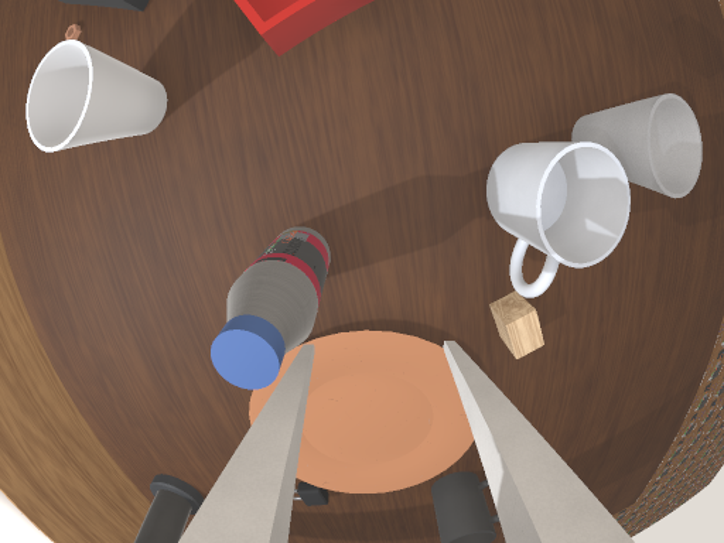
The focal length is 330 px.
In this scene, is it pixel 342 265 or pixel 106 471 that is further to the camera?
pixel 106 471

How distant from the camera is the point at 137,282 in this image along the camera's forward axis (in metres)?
0.273

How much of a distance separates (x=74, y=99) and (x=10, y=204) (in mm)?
236

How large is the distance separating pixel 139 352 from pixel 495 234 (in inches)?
14.88

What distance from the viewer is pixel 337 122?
0.232 m

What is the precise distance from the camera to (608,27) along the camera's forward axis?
0.193 meters

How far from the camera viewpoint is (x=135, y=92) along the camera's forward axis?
169 millimetres

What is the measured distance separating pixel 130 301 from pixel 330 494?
1.129ft

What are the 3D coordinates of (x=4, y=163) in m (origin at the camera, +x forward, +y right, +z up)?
(0.220, -0.438, 0.133)

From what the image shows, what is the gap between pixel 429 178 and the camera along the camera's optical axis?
24.7 cm

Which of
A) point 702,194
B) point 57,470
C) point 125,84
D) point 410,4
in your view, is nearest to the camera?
point 125,84

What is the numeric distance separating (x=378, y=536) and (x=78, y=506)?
1.741 ft

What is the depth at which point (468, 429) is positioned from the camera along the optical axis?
319mm

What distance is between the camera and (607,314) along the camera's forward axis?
29.2 cm

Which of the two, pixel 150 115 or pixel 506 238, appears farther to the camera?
pixel 506 238

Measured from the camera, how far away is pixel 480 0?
7.70 inches

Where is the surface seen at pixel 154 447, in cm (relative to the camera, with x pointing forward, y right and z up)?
(35.5, -28.8, -24.5)
